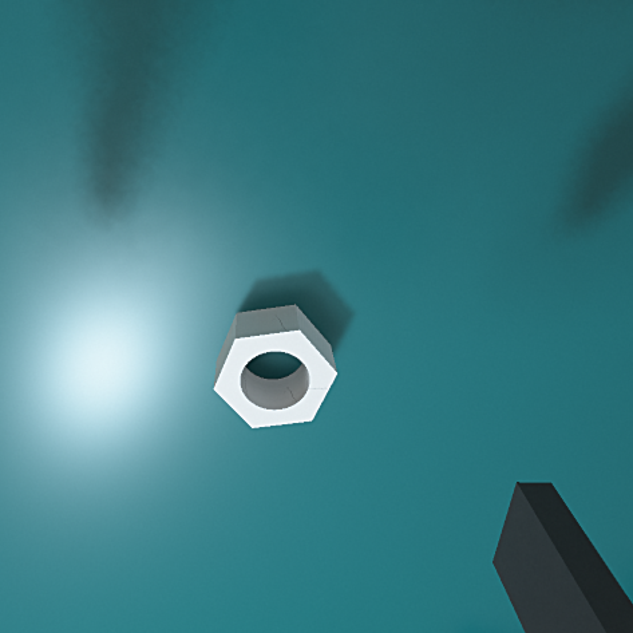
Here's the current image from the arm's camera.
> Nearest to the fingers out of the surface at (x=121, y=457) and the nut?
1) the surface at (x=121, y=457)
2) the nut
2)
